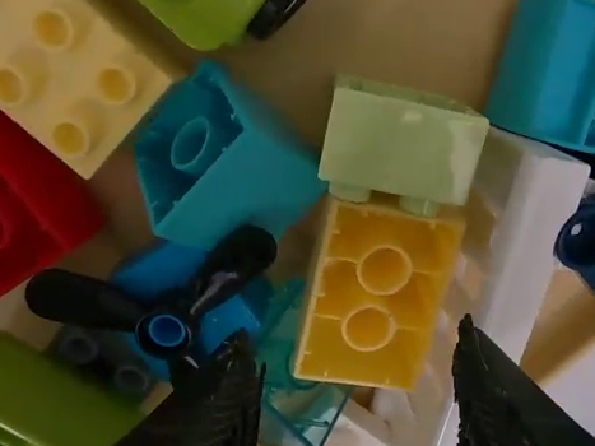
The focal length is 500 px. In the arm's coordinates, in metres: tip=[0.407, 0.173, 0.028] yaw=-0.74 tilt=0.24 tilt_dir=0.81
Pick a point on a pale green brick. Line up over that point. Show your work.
Pale green brick: pixel (404, 142)
Spot straight below the gripper: (346, 312)
Error right in the picture ~ 0.011 m
Error up in the picture ~ 0.040 m
Picture right, in the arm's axes = (cos(yaw), sin(yaw)) = (cos(-0.74), sin(-0.74)) = (0.738, -0.674)
Picture up, in the arm's axes = (-sin(yaw), cos(yaw)) = (0.674, 0.738)
Move = error right * picture right + error up * picture up = 0.011 * (0.738, -0.674) + 0.040 * (0.674, 0.738) = (0.035, 0.022) m
Goal = tip + move = (0.407, 0.173) + (0.035, 0.022) = (0.442, 0.195) m
Distance to move = sqrt(0.035**2 + 0.022**2) = 0.041 m
Lined up before moving (within 0.02 m)? 0.041 >= 0.02, so no
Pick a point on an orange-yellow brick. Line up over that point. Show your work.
Orange-yellow brick: pixel (368, 334)
Spot straight below the gripper: (346, 312)
Error right in the picture ~ 0.005 m
Error up in the picture ~ -0.007 m
Picture right, in the arm's axes = (cos(yaw), sin(yaw)) = (cos(-0.74), sin(-0.74)) = (0.738, -0.674)
Picture up, in the arm's axes = (-sin(yaw), cos(yaw)) = (0.674, 0.738)
Move = error right * picture right + error up * picture up = 0.005 * (0.738, -0.674) + (-0.007) * (0.674, 0.738) = (-0.001, -0.009) m
Goal = tip + move = (0.407, 0.173) + (-0.001, -0.009) = (0.406, 0.164) m
Distance to move = sqrt((-0.001)**2 + (-0.009)**2) = 0.009 m
Lined up before moving (within 0.02 m)? 0.009 < 0.02, so yes
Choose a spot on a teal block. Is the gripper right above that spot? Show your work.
Teal block: pixel (219, 154)
Spot straight below the gripper: (346, 312)
Error right in the picture ~ -0.027 m
Error up in the picture ~ 0.036 m
Picture right, in the arm's axes = (cos(yaw), sin(yaw)) = (cos(-0.74), sin(-0.74)) = (0.738, -0.674)
Picture up, in the arm's axes = (-sin(yaw), cos(yaw)) = (0.674, 0.738)
Move = error right * picture right + error up * picture up = -0.027 * (0.738, -0.674) + 0.036 * (0.674, 0.738) = (0.004, 0.045) m
Goal = tip + move = (0.407, 0.173) + (0.004, 0.045) = (0.411, 0.218) m
Distance to move = sqrt(0.004**2 + 0.045**2) = 0.045 m
Lined up (within 0.02 m)? 0.045 >= 0.02, so no
